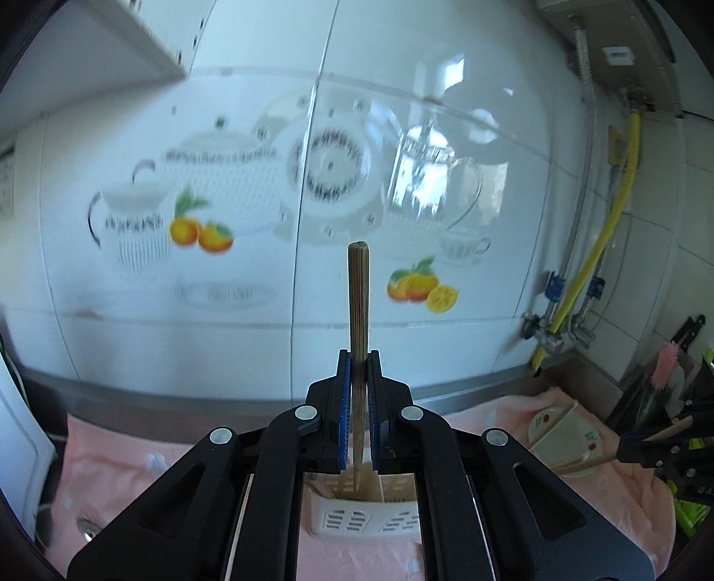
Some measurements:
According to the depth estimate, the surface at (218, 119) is 18 centimetres from the camera.
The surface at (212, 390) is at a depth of 29 centimetres.
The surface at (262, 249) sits 24 centimetres from the camera.
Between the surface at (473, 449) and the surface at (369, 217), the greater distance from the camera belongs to the surface at (369, 217).
